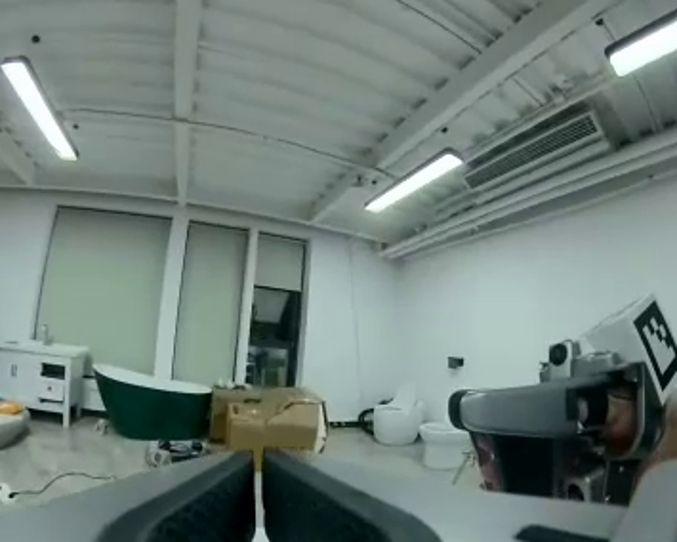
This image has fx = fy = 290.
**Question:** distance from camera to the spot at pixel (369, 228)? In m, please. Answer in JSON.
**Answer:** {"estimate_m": 4.2}

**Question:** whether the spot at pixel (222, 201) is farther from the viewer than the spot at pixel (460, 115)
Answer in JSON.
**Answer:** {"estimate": true}

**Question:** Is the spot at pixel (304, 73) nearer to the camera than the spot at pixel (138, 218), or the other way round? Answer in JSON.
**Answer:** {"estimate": "spot at pixel (304, 73)"}

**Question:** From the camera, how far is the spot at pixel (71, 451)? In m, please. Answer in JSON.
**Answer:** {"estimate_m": 1.4}

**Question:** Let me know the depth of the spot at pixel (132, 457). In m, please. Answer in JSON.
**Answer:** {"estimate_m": 1.7}

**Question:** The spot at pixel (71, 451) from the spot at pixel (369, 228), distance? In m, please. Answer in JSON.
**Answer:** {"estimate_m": 4.3}

